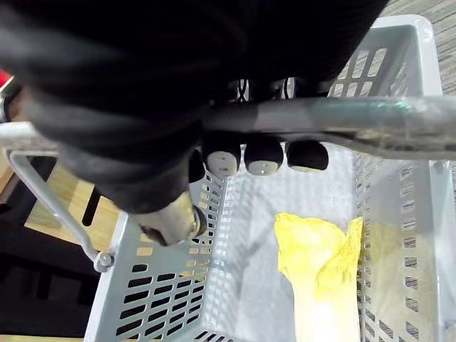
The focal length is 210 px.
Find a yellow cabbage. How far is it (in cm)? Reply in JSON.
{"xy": [321, 265], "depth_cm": 24.9}
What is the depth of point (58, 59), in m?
0.04
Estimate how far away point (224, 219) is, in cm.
35.9
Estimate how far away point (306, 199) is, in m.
0.32
